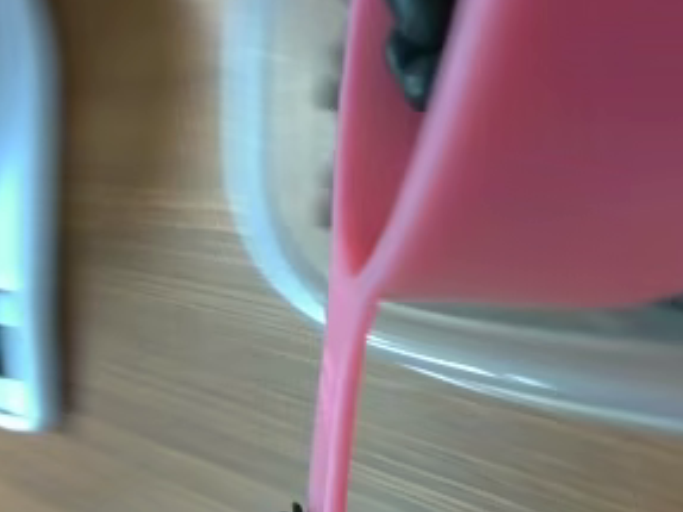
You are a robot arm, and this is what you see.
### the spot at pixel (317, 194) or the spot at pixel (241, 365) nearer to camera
the spot at pixel (317, 194)

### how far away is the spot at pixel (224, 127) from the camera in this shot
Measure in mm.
268 millimeters

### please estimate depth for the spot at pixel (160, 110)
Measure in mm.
287 millimeters

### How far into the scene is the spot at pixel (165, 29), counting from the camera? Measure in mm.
286 millimeters

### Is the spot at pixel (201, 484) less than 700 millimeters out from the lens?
yes

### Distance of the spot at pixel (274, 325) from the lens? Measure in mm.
255 millimeters

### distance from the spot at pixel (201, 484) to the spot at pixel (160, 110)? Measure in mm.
139 millimeters

